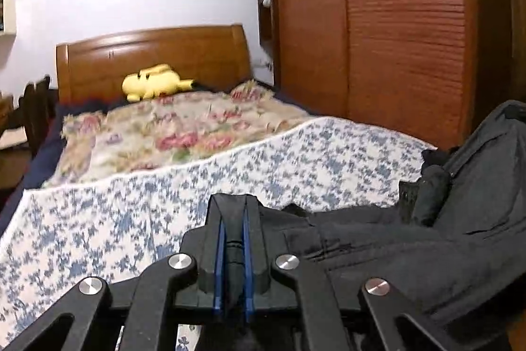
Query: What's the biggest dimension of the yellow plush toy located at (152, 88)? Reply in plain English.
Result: Physically, the yellow plush toy located at (152, 88) is about 38.5 centimetres in length.
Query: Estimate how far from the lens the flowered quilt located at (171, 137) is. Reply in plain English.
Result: From the viewpoint of this photo, the flowered quilt located at (171, 137) is 127.2 centimetres away.
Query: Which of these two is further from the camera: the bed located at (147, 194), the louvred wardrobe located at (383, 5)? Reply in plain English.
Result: Between the louvred wardrobe located at (383, 5) and the bed located at (147, 194), the one that lies farther from the camera is the louvred wardrobe.
